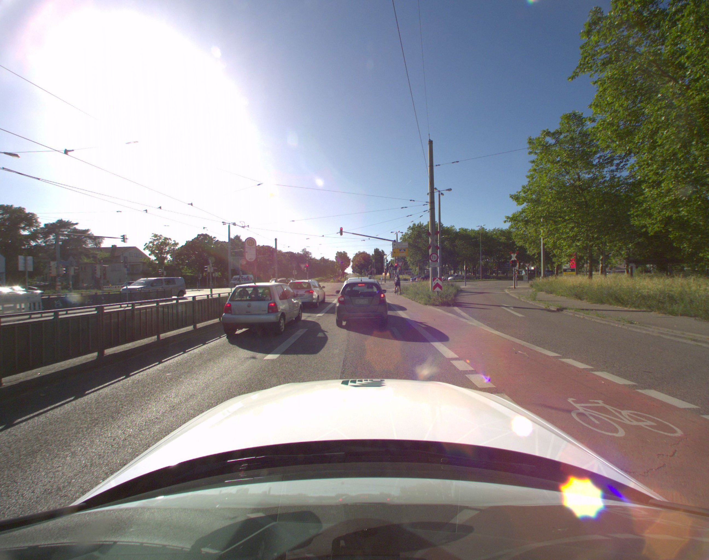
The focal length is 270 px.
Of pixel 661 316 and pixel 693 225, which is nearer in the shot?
pixel 661 316

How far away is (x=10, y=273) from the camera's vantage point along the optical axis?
57.9 m

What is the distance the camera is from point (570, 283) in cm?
1786

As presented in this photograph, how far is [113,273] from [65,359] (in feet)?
278

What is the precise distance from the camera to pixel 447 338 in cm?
647

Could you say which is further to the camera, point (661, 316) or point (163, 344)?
point (661, 316)

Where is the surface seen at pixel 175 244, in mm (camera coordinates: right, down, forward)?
(-47033, -8657, 67761)

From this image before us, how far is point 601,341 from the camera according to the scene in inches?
245

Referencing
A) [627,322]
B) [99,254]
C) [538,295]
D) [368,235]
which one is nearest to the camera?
[627,322]

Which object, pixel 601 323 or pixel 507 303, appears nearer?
pixel 601 323

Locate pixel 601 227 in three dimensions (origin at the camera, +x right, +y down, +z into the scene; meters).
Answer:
(21.25, -4.40, 23.29)

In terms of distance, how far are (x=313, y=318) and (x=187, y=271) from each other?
8296 centimetres

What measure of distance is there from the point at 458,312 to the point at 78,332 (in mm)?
11524

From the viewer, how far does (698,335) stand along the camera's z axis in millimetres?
6236

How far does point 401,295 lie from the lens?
71.9 feet

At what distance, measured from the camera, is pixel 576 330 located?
742cm

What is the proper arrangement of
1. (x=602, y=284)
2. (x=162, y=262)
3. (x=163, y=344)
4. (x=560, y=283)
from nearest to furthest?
(x=163, y=344)
(x=602, y=284)
(x=560, y=283)
(x=162, y=262)

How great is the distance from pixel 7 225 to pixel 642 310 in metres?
101

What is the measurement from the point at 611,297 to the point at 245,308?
48.4 ft

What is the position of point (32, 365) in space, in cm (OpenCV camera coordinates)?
(-501, 131, 407)

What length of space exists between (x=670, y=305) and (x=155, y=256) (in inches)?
3227

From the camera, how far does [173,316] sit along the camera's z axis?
281 inches

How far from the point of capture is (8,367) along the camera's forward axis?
3.74 meters
